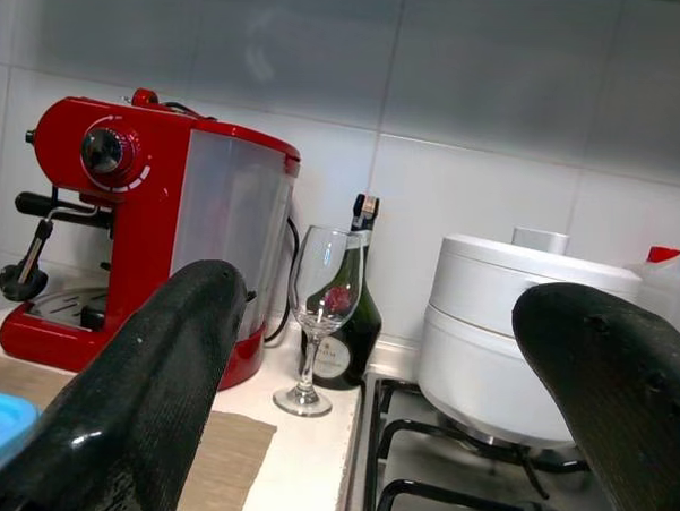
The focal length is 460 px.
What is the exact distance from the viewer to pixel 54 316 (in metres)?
0.500

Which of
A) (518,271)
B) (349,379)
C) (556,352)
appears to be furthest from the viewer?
(349,379)

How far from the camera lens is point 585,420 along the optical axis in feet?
0.261

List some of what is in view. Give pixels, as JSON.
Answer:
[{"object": "dark bottle", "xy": [354, 316]}]

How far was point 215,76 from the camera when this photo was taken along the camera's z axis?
0.653 metres

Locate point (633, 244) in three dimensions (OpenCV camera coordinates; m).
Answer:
(0.399, -0.015, 0.612)

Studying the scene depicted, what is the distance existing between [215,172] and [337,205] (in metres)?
0.236

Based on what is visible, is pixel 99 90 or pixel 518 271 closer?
pixel 518 271

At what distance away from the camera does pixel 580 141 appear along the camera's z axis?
61.0 centimetres

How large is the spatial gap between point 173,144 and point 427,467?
379 mm

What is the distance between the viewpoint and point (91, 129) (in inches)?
16.96

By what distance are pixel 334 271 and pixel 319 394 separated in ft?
0.478

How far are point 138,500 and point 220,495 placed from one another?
0.303 m

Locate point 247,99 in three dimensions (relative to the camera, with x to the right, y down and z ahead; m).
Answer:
(-0.133, -0.223, 0.651)

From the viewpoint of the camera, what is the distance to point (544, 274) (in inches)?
14.96

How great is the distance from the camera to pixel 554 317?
88mm

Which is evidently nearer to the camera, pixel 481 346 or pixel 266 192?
pixel 481 346

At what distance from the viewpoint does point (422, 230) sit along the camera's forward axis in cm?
63.8
